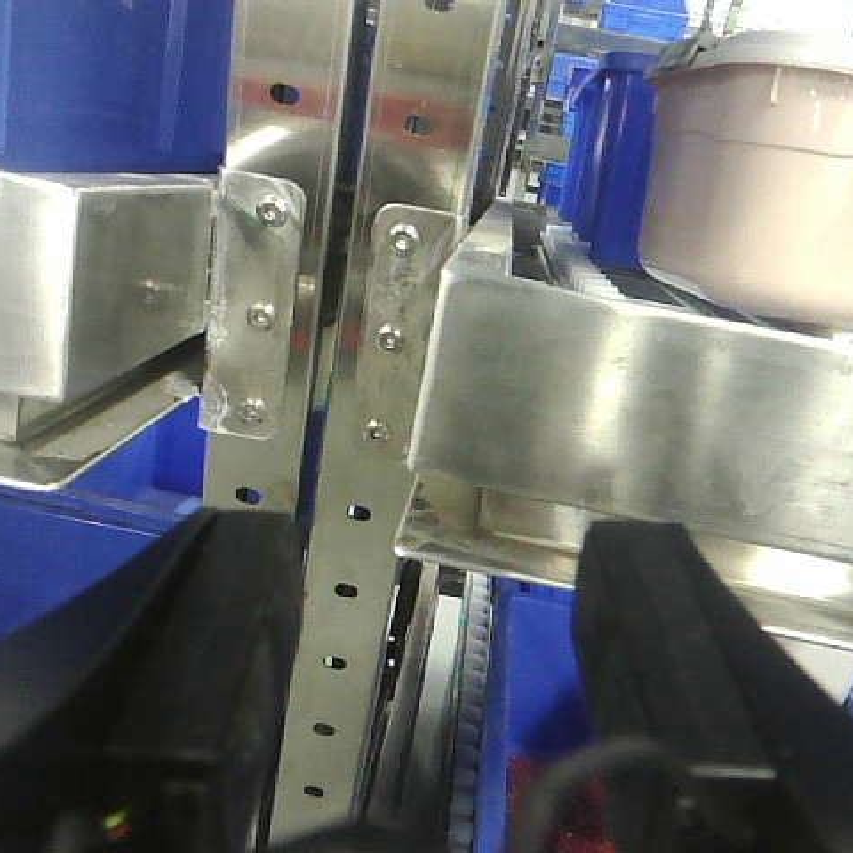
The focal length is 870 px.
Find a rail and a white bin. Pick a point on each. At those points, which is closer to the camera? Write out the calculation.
Rail: at (729, 429), depth ~ 27.4 cm
White bin: at (836, 178), depth ~ 48.3 cm
Comparison: 27.4 < 48.3
Answer: rail
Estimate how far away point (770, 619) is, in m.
0.299
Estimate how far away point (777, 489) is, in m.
0.279
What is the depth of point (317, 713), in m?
0.497
